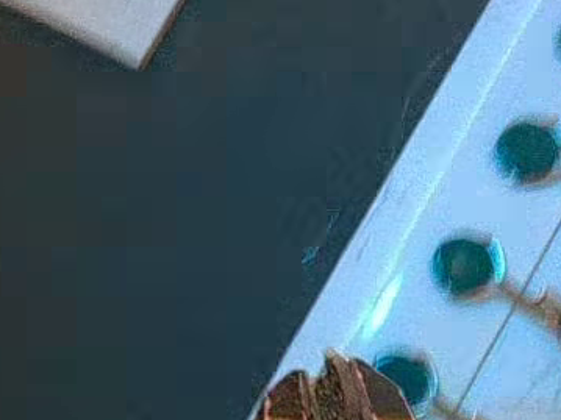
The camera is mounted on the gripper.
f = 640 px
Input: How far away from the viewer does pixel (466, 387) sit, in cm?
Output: Depth: 20.1 cm.
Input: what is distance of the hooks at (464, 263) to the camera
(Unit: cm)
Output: Its depth is about 21.1 cm.
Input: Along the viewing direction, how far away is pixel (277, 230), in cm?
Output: Around 23.0 cm.
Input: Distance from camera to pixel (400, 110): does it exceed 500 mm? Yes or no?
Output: No.
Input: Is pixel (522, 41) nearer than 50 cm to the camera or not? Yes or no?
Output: Yes.
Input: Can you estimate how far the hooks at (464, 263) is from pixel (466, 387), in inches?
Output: Around 1.6 in.
